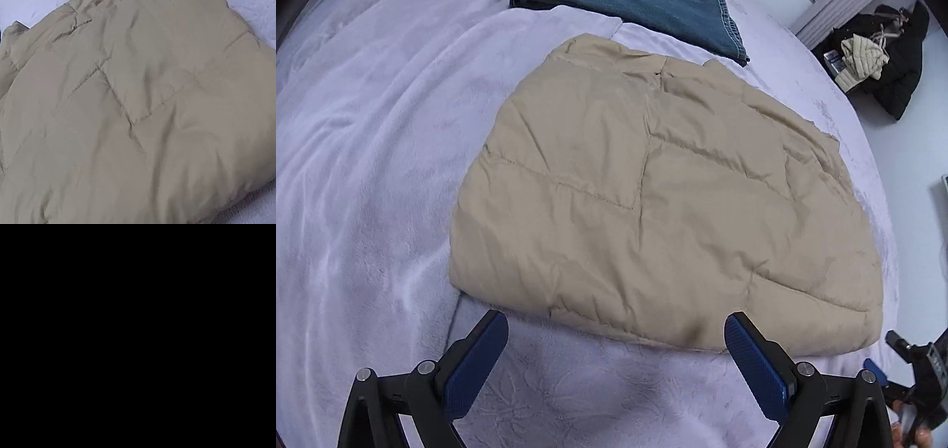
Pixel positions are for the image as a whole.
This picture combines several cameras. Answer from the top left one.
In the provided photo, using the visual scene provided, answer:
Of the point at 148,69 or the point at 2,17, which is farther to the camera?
the point at 2,17

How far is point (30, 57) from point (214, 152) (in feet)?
0.745

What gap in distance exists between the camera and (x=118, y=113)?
18.3cm

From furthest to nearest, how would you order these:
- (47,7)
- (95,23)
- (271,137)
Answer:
(47,7)
(95,23)
(271,137)

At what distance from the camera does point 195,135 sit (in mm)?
150

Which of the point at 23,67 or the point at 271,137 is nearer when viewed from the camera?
the point at 271,137

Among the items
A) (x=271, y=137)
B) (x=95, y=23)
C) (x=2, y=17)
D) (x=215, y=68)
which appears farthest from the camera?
(x=2, y=17)

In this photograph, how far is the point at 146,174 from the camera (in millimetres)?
153

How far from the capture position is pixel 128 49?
0.661 ft

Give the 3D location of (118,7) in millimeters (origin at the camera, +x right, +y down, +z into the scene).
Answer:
(-16, -96, 227)

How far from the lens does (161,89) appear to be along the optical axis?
6.90 inches

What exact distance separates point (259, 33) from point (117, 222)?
17.2 centimetres

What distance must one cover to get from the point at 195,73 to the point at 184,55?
0.055 ft

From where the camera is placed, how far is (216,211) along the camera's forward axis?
139mm

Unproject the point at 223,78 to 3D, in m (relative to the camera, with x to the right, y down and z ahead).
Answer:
(0.052, -0.022, 0.157)

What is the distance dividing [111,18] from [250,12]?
118 millimetres

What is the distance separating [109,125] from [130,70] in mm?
44

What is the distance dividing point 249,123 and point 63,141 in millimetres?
136

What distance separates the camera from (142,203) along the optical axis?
0.484ft

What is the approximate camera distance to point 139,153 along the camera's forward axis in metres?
0.162

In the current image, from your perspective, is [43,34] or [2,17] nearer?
[43,34]

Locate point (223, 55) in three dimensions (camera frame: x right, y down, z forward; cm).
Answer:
(5.4, -3.9, 16.4)

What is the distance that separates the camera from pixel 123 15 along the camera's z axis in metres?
0.219
